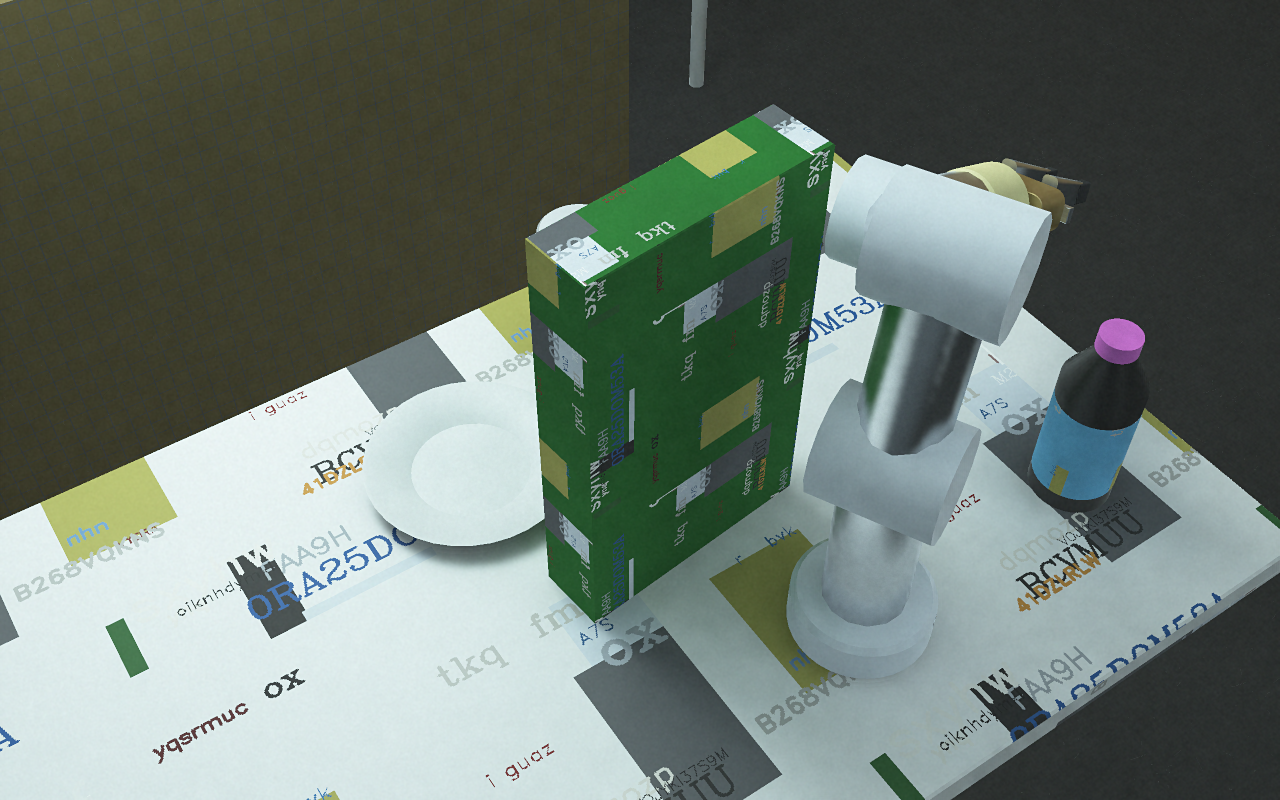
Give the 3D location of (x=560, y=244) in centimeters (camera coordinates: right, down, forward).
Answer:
(-4.3, -8.3, 76.6)

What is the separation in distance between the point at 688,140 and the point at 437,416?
162.8 centimetres

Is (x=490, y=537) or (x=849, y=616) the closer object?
(x=849, y=616)

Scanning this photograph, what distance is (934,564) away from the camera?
3.323 ft

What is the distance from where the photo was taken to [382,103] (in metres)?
1.452

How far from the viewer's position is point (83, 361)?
1442 millimetres

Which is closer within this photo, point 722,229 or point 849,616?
point 722,229

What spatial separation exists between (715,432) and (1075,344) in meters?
1.498

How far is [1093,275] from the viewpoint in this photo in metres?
2.389

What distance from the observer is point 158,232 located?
1395 millimetres

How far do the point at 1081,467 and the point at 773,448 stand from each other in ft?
0.714

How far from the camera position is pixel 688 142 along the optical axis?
8.598 feet

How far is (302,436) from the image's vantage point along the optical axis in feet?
3.572

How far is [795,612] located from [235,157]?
30.08 inches

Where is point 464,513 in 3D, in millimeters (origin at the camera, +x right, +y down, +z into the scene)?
(-127, 82, 1035)

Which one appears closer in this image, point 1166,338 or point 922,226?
point 922,226

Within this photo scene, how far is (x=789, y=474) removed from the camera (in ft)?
3.436

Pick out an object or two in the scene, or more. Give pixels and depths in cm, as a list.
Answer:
- box [674, 353]: 84.1 cm
